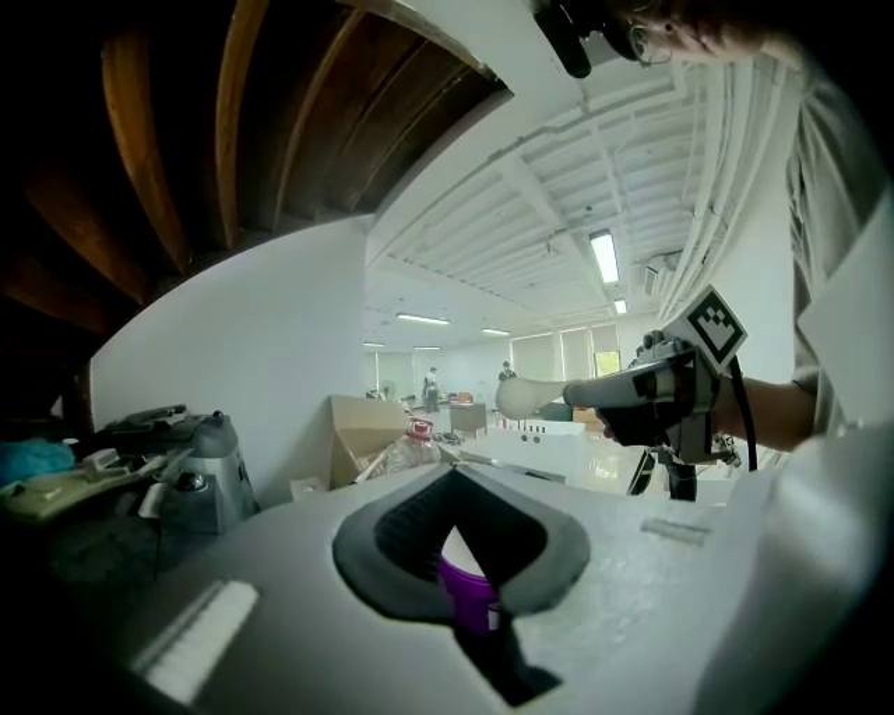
Prompt: How long is the spoon, as best you can tell? In cm, please.
Response: It's about 6.0cm long.

Prompt: Does a 7cm opening suffice to grasp the spoon across its width? (Y/N)
Response: Y

